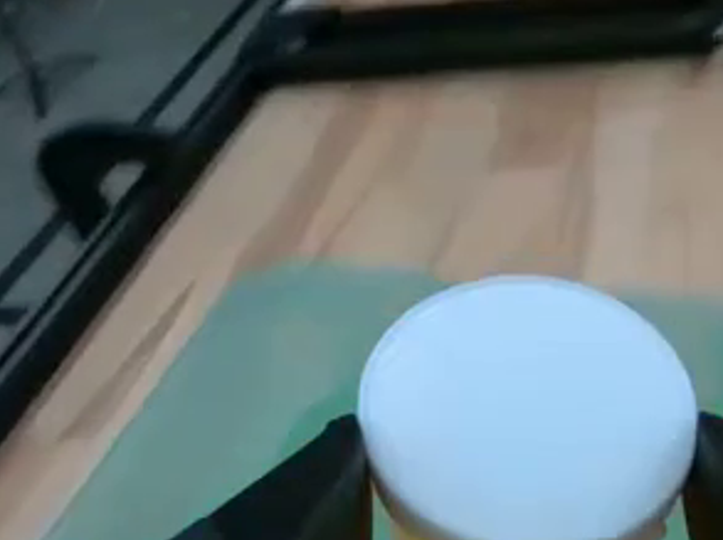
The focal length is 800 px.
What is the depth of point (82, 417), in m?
0.366
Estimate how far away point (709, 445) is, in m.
0.097
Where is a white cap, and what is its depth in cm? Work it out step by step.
Pixel: (526, 413)
Endpoints: (361, 422), (697, 422)
Size in pixels = 697 - 361 = 336 px
Actual size ≈ 4.3 cm
Depth = focal length * actual size / size in pixels = 800 * 4.3 / 336 = 10.2 cm
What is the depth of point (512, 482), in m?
0.097
